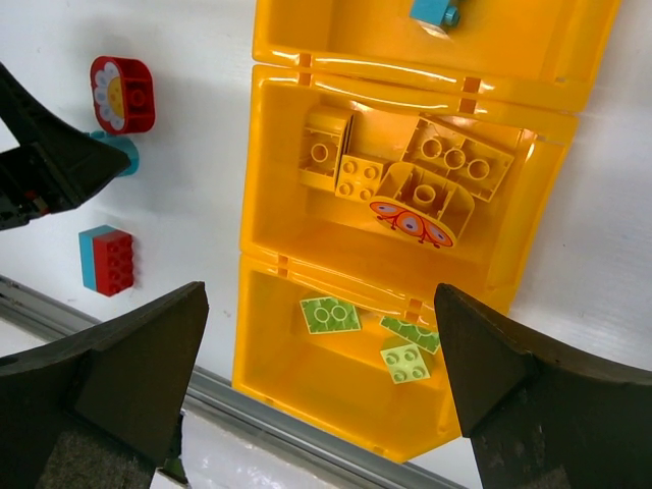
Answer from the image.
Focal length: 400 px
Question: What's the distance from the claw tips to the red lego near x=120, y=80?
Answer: 28.7 cm

